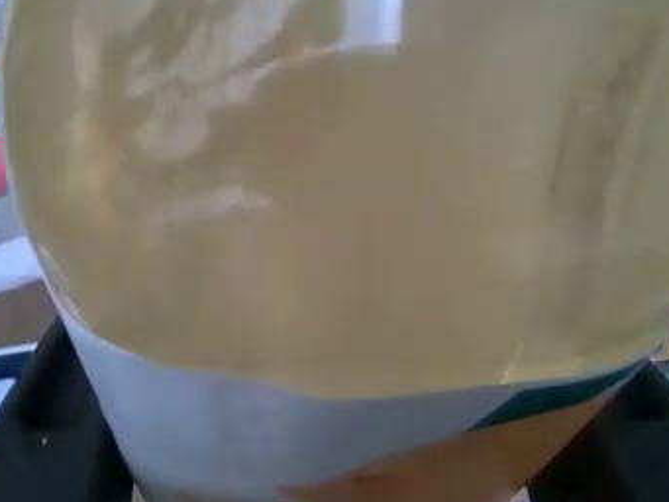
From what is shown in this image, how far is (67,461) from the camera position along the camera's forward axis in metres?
0.073

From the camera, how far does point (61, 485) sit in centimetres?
7.1

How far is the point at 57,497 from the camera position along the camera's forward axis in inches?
2.72

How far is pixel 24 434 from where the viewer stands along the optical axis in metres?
0.076

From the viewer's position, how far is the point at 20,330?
0.362 meters

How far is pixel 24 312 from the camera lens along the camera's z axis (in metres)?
0.366

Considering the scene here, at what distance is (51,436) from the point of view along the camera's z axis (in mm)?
77
